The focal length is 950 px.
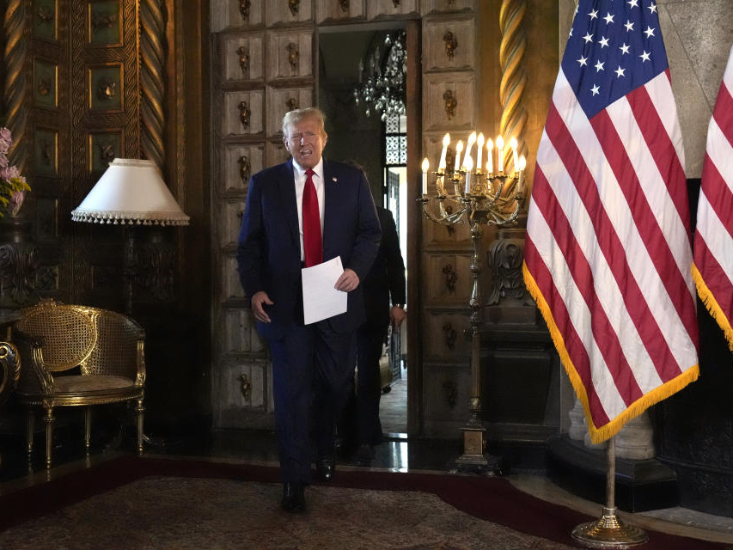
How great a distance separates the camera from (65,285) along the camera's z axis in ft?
20.0

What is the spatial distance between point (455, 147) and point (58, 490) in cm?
300

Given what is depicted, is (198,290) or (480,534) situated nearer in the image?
(480,534)

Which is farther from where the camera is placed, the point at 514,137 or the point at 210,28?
the point at 210,28

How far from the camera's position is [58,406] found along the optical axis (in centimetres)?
498

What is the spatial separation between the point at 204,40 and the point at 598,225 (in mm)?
3574

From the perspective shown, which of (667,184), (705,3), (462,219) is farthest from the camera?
(462,219)

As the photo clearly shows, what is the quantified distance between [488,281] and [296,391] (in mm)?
2054

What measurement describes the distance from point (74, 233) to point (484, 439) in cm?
300

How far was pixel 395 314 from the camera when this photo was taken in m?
5.14

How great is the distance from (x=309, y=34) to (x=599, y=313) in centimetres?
332

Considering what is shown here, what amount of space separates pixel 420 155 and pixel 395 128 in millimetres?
2273

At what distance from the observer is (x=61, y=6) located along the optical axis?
6.13 m

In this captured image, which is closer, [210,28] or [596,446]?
[596,446]

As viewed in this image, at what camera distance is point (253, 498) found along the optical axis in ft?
14.1

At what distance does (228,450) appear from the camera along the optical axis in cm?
551

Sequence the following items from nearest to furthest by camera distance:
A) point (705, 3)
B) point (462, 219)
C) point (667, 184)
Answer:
1. point (667, 184)
2. point (705, 3)
3. point (462, 219)

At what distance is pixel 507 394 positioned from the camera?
5402 mm

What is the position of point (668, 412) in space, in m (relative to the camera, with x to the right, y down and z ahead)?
(1.35, 0.61, 4.29)

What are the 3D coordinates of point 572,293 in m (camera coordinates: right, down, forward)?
(0.79, 0.07, 3.67)

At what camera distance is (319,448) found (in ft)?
15.0

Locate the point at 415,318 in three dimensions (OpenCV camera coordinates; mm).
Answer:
(306, 272, 5978)

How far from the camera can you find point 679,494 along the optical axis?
4.21 metres
